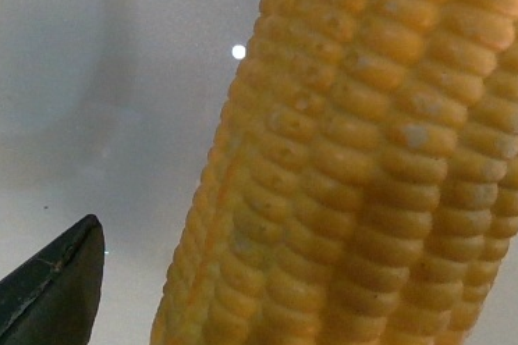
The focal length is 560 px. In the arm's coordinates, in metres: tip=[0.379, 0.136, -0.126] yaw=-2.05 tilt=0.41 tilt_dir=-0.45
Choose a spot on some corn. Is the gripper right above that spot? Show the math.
Corn: at (397, 124)
Spot straight below the gripper: (329, 239)
Offset right in the image: about 0.006 m
Offset up in the image: about 0.026 m
Image right, in the arm's axes = (cos(yaw), sin(yaw)) = (cos(-2.05), sin(-2.05)) = (-0.461, -0.887)
Image up, in the arm's axes = (-sin(yaw), cos(yaw)) = (0.887, -0.461)
Move = offset right * image right + offset up * image up = 0.006 * (-0.461, -0.887) + 0.026 * (0.887, -0.461) = (0.020, -0.017) m
Goal = tip + move = (0.379, 0.136) + (0.020, -0.017) = (0.399, 0.119) m
Distance to move = sqrt(0.020^2 + (-0.017)^2) = 0.026 m
Lined up (within 0.02 m)? 0.026 >= 0.02, so no
